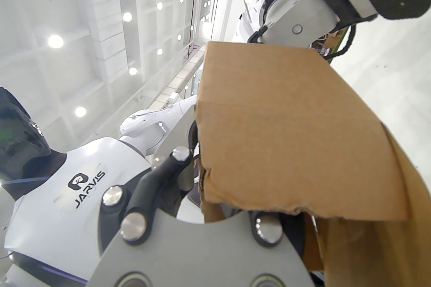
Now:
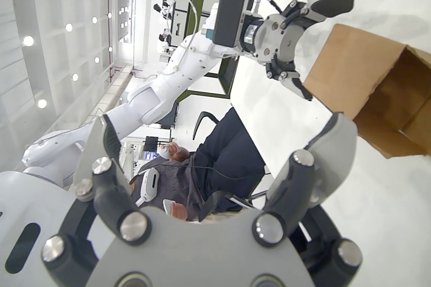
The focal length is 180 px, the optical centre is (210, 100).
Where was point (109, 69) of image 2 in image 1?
[188, 47]
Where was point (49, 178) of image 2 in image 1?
[137, 148]
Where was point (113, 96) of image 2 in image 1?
[188, 72]
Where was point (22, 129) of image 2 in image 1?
[117, 89]
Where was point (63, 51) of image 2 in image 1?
[153, 27]
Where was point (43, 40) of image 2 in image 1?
[139, 16]
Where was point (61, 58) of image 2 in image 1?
[152, 33]
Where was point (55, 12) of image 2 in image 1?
out of view
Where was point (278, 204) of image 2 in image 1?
on the gripper
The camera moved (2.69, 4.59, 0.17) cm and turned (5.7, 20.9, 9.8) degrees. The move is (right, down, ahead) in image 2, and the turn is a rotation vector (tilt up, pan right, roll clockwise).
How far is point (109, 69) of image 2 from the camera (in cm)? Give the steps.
Same point in image 1: (188, 47)
Lens distortion: small
Corrected for the turn = (188, 47) rotated by (-5.7, -20.9, -9.8) degrees = (108, 71)
Disparity in y = 71 − 69 = 2 px, too small to triangulate
Depth ≈ 655.4 cm
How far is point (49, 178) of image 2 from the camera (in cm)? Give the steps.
Same point in image 1: (137, 148)
Lens distortion: too large to triangulate
Depth ≈ 37.7 cm
